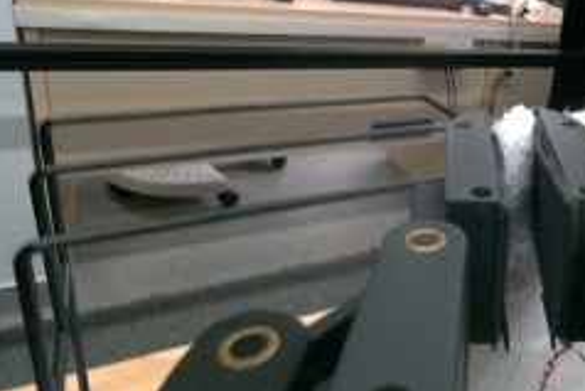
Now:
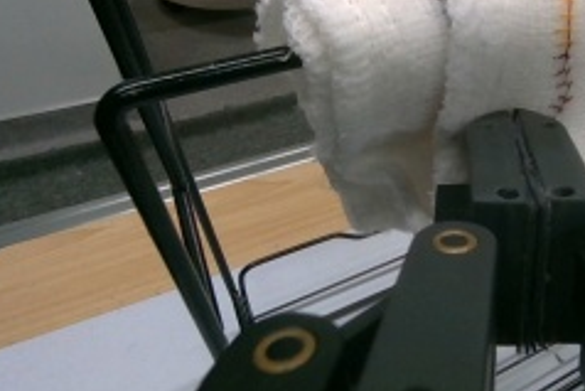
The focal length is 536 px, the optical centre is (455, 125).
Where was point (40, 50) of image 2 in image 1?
out of view
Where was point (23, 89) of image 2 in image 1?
out of view
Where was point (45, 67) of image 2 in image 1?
out of view
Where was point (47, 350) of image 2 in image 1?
out of view
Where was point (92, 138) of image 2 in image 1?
out of view
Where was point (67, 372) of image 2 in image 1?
out of view
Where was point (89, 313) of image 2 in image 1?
out of view
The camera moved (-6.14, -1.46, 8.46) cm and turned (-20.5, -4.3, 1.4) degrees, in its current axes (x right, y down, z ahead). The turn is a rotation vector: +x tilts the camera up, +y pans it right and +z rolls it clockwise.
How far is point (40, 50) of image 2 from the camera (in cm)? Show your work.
Match in image 1: out of view, so can't triangulate
Depth: about 112.9 cm
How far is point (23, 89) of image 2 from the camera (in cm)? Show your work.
Match in image 1: out of view, so can't triangulate
Depth: about 115.7 cm
